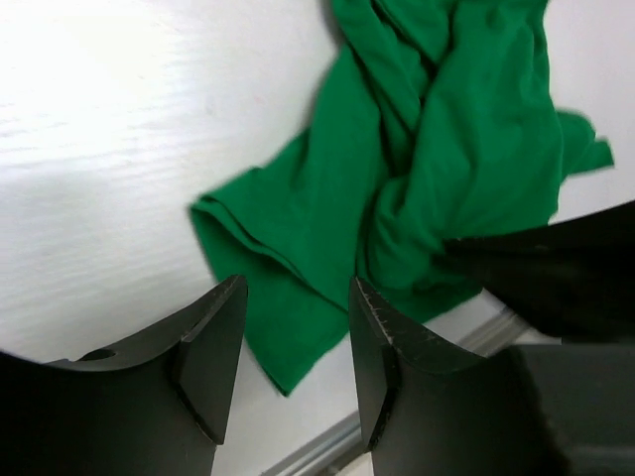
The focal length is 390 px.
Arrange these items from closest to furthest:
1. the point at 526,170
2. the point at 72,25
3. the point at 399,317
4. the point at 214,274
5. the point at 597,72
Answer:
the point at 399,317
the point at 72,25
the point at 214,274
the point at 526,170
the point at 597,72

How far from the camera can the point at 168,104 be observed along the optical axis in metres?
0.178

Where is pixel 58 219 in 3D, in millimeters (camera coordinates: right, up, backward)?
(-104, 9, -159)

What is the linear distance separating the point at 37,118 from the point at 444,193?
19.9 centimetres

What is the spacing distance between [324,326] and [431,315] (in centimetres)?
8.3

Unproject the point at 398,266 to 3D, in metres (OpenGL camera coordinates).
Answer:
(0.050, -0.014, -0.220)

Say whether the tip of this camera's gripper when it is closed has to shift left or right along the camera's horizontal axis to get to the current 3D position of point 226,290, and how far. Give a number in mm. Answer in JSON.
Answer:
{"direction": "left", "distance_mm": 21}

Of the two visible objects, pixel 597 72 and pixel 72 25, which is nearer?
pixel 72 25

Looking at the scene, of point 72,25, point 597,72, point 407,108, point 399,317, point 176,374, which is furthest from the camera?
point 597,72

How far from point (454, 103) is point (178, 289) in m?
0.184

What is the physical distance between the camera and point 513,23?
248 millimetres

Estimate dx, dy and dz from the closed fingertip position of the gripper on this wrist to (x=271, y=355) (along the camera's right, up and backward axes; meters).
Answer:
(-0.016, -0.047, -0.067)

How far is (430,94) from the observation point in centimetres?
22.5

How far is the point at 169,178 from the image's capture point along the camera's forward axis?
181 mm

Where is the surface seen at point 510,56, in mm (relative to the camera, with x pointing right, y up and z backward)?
(128, 119, -246)

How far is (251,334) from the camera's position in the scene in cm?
21.0

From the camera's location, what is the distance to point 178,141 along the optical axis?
0.182 metres

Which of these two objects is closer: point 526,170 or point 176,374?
point 176,374

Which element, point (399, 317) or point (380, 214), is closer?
point (399, 317)

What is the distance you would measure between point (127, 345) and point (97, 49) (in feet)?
0.458

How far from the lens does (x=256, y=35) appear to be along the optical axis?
0.199 m

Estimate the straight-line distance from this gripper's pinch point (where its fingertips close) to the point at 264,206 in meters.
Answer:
0.054

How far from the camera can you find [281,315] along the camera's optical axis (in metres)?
0.218

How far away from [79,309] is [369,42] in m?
0.199

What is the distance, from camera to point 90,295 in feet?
0.551

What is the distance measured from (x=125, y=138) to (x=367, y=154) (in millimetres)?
130

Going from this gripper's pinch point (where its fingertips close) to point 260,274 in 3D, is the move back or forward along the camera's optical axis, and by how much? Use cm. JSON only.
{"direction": "forward", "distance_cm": 5.9}
